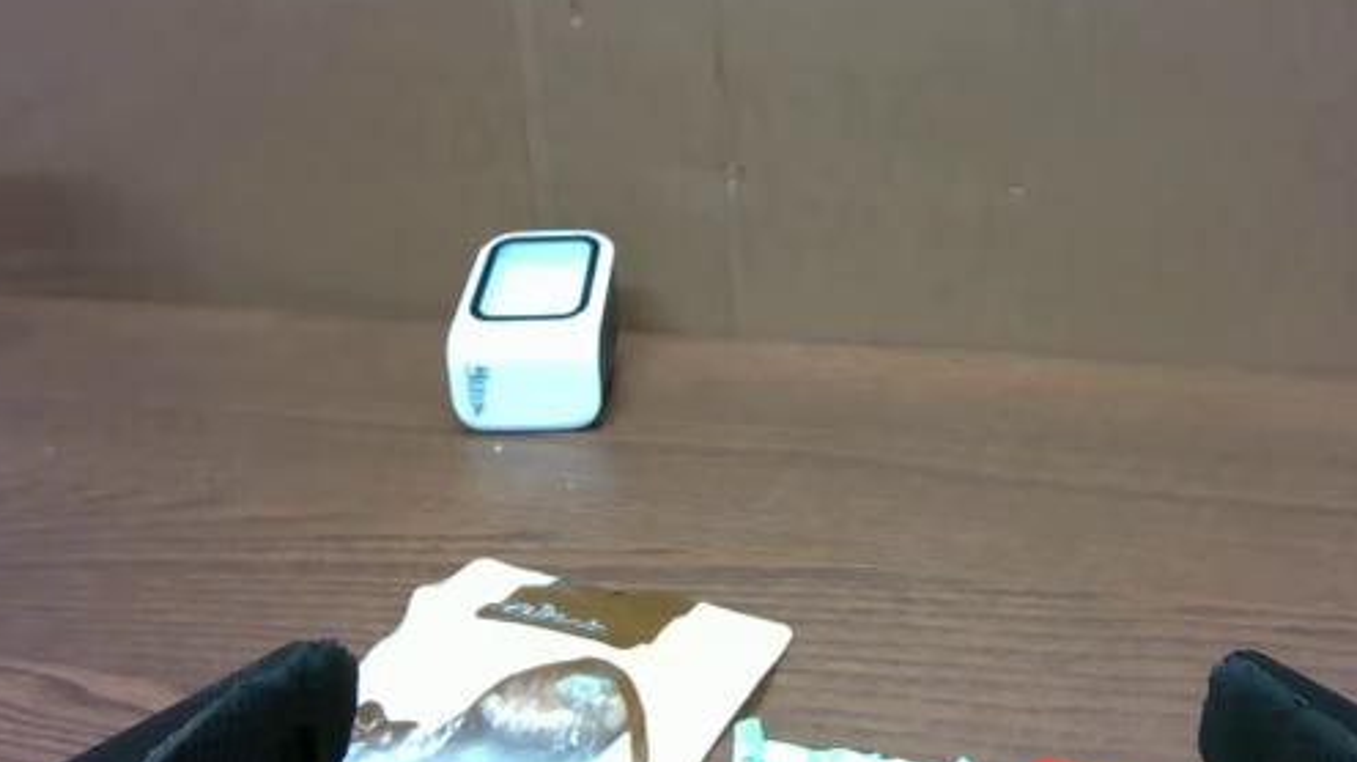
### Which way does the pouch at pixel (557, 727) need to move relative to the camera to reach the scanner at pixel (530, 327), farther or closer?
farther

### Does the scanner at pixel (530, 327) measure less than 20 cm in width? Write 1 for yes and 0 for no.
1

### On screen, is the scanner at pixel (530, 327) positioned down or up compared with the pouch at pixel (557, 727)?
up

